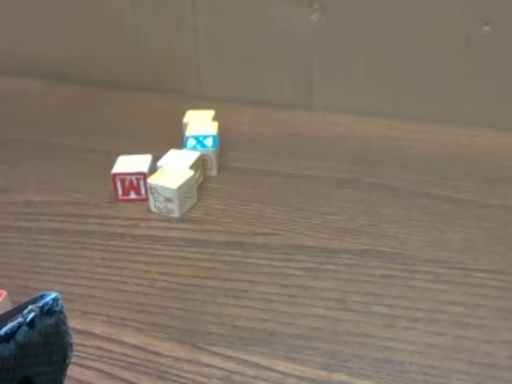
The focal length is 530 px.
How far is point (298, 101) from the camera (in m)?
0.66
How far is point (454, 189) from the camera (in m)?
0.49
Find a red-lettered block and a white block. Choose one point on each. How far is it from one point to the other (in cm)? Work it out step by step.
Red-lettered block: at (132, 170), depth: about 45.3 cm
White block: at (171, 183), depth: about 43.4 cm
Gap across the image: about 4.0 cm
Depth gap = 45.3 - 43.4 = 1.9 cm
Straight-line distance = sqrt(gap across the image^2 + depth gap^2) = sqrt(4.0^2 + 1.9^2) = 4.4 cm
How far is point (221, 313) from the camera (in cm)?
34.6
